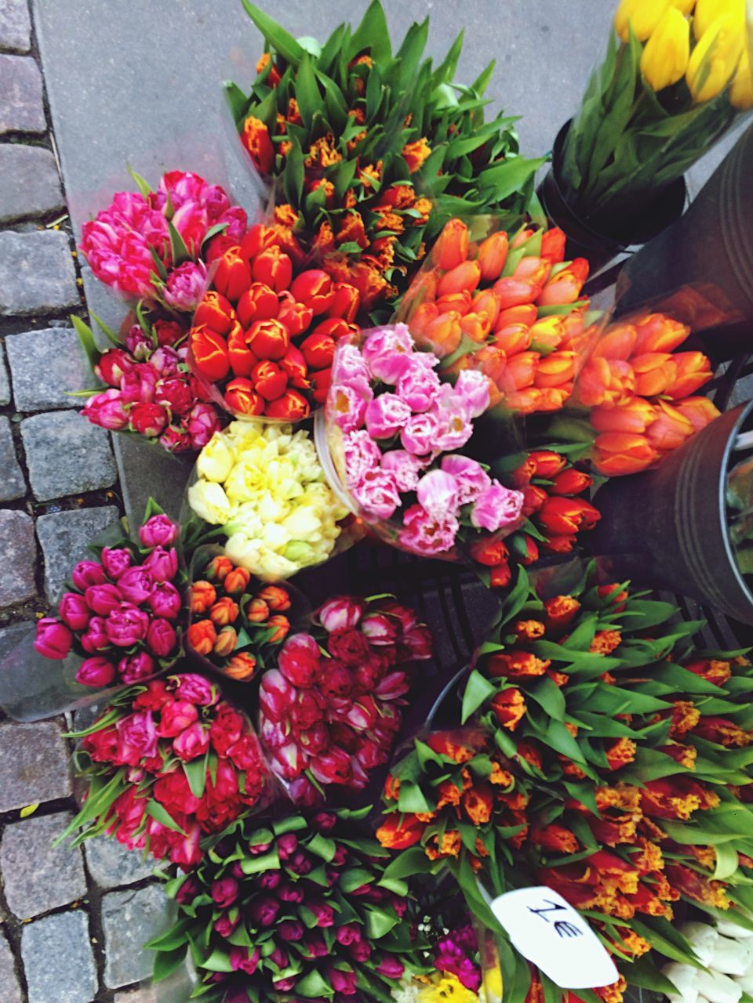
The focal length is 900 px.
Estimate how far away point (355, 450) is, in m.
0.76
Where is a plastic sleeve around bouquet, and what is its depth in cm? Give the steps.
Location: (504, 310)
Opposite edges: (444, 228), (569, 394)
Apparent span = √((569 − 444)² + (394 − 228)²) = 208 px
Physical span ≈ 18.7 cm
Depth = focal length × physical span / apparent span = 900 × 18.7 / 208 = 80.9 cm
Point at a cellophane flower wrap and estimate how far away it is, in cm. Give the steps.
Location: (412, 447)
Opposite edges: (351, 342), (464, 543)
Apparent span = √((464 − 351)² + (543 − 342)²) = 231 px
Physical span ≈ 19.4 cm
Depth = focal length × physical span / apparent span = 900 × 19.4 / 231 = 75.6 cm
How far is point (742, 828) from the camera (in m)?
0.80
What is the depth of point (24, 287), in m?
1.17
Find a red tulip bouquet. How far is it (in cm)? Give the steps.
Location: (340, 694)
Opposite edges: (289, 792), (390, 598)
Apparent span = √((390 − 289)² + (792 − 598)²) = 219 px
Physical span ≈ 21.9 cm
Depth = focal length × physical span / apparent span = 900 × 21.9 / 219 = 90.0 cm
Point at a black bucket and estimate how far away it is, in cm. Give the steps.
Location: (606, 222)
Opposite edges: (542, 204), (669, 225)
Apparent span = √((669 − 542)² + (225 − 204)²) = 129 px
Physical span ≈ 15.2 cm
Depth = focal length × physical span / apparent span = 900 × 15.2 / 129 = 106.0 cm
